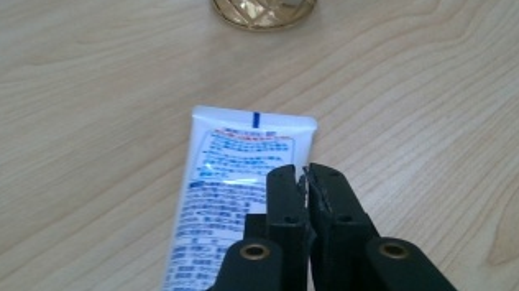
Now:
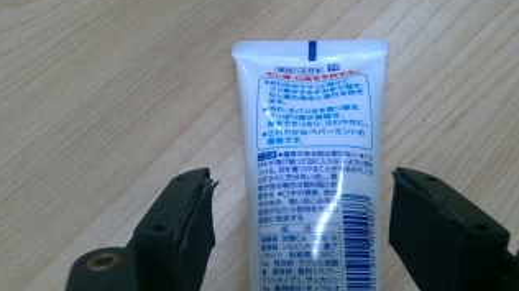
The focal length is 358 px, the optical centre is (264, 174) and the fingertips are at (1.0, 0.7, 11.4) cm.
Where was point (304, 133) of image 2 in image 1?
[231, 171]
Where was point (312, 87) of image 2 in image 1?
[249, 144]
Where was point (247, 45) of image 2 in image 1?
[204, 109]
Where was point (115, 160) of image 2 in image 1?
[73, 185]
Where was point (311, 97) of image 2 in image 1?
[246, 150]
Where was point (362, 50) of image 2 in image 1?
[295, 124]
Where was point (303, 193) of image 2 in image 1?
[218, 214]
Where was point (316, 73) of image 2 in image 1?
[256, 136]
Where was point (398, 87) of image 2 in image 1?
[324, 158]
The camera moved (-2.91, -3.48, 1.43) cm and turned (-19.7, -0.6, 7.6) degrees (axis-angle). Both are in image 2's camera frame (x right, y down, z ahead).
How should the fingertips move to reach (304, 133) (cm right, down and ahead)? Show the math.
Match in image 1: (231, 171)
Lens distortion: small
Without the rotation = (231, 171) rotated by (19.7, 0.6, -7.6) degrees = (224, 47)
Shift in y = 47 - 133 = -86 px
Pixels from centre = 47 - 174 = -127 px
Depth = (focal length · move down - pixels from centre · move ahead) / shift = (358 · (-3.48) - (-127) · 1.43) / (-86) = (-1245.84 - (-181.61)) / (-86) = -1064.23 / (-86) = 12.4 cm
Right of the camera = (x - centre x) · depth / focal length = (304 - 264) · 12.4 / 358 = 1.4 cm
Down from the camera = (y - centre y) · depth / focal length = (133 - 174) · 12.4 / 358 = -1.4 cm
Offset = (right, down, depth) - fingertips = (1.4, -1.4, 12.4) - (1.0, 0.7, 11.4) = (0.4, -2.1, 1.0) cm
Would the fingertips close on that exact spot? no
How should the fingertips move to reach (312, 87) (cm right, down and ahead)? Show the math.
Match in image 1: (249, 144)
Lens distortion: small
Without the rotation = (249, 144) rotated by (19.7, 0.6, -7.6) degrees = (239, 14)
Shift in x = 239 - 312 = -73 px
Pixels from centre = 239 - 264 = -25 px
Depth = (focal length · move right - pixels from centre · move ahead) / shift = (358 · (-2.91) - (-25) · 1.43) / (-73) = (-1041.78 - (-35.75)) / (-73) = -1006.03 / (-73) = 13.8 cm
Right of the camera = (x - centre x) · depth / focal length = (312 - 264) · 13.8 / 358 = 1.9 cm
Down from the camera = (y - centre y) · depth / focal length = (87 - 174) · 13.8 / 358 = -3.4 cm
Offset = (right, down, depth) - fingertips = (1.9, -3.4, 13.8) - (1.0, 0.7, 11.4) = (0.9, -4.1, 2.4) cm
Would the fingertips close on that exact spot? no
